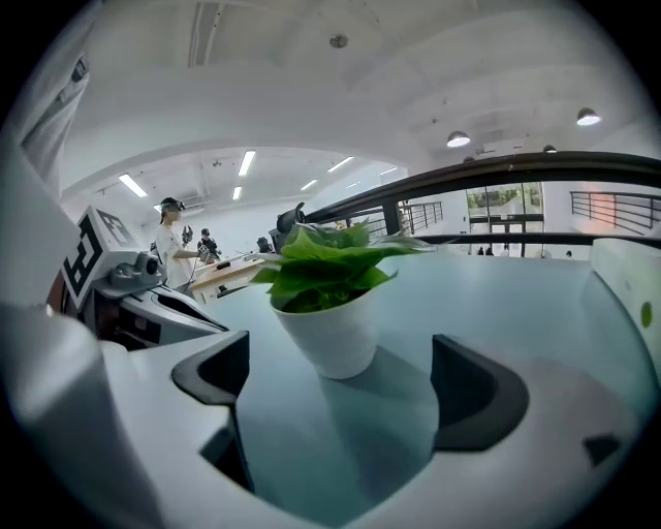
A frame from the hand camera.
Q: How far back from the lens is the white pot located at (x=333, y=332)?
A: Looks like 11.4 centimeters.
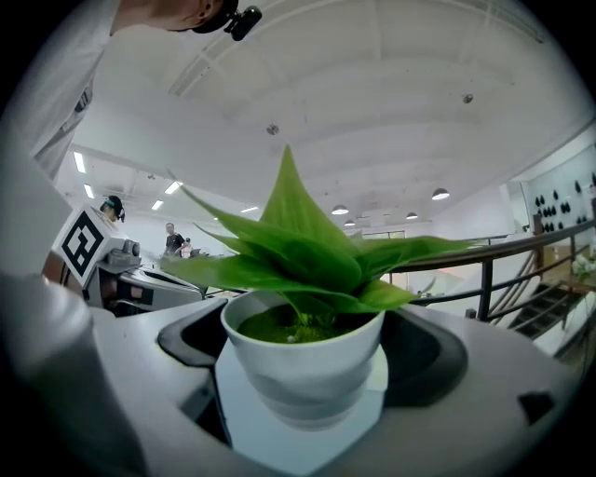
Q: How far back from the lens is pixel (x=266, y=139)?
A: Looks like 290.6 centimeters.
